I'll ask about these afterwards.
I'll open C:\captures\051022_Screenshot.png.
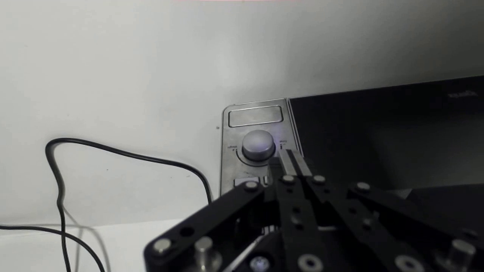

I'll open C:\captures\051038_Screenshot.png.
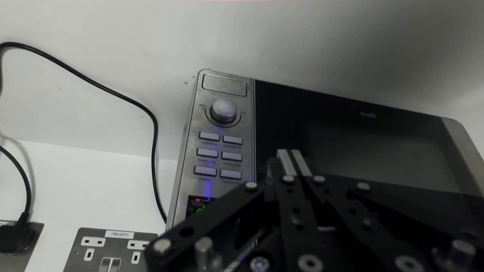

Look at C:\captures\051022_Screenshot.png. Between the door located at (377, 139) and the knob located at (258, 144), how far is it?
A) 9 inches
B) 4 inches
B) 4 inches
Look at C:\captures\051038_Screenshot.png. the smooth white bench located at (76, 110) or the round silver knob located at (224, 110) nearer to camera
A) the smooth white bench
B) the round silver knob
B) the round silver knob
